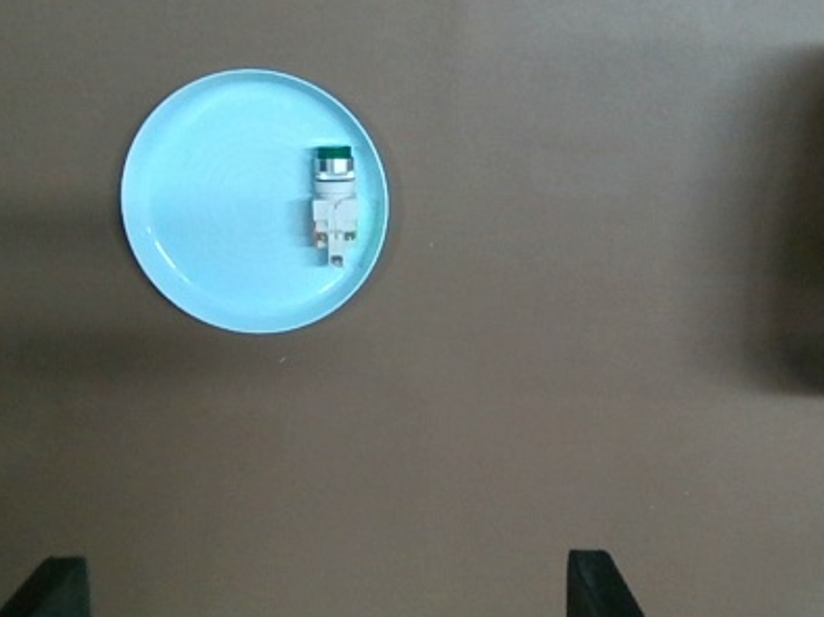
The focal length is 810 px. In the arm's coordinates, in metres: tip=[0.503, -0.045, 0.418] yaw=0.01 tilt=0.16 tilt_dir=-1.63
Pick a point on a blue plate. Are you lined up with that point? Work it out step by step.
Blue plate: at (216, 183)
Spot straight below the gripper: (374, 205)
Gap right in the picture ≈ -0.112 m
Gap up in the picture ≈ 0.018 m
Picture right, in the arm's axes = (cos(yaw), sin(yaw)) = (cos(0.01), sin(0.01)) = (1.000, 0.010)
Picture up, in the arm's axes = (-sin(yaw), cos(yaw)) = (-0.010, 1.000)
Move = gap right * picture right + gap up * picture up = -0.112 * (1.000, 0.010) + 0.018 * (-0.010, 1.000) = (-0.112, 0.017) m
Goal = tip + move = (0.503, -0.045) + (-0.112, 0.017) = (0.391, -0.028) m
Length of the move = sqrt((-0.112)^2 + 0.017^2) = 0.113 m
Lined up (within 0.02 m)? 0.113 >= 0.02, so no
